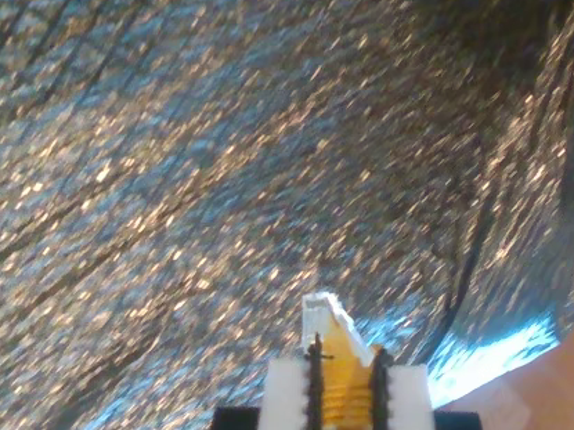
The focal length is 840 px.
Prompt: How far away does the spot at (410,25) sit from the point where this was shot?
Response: 289 mm

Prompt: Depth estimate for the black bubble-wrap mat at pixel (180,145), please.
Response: 271 mm

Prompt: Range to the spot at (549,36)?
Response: 313 mm

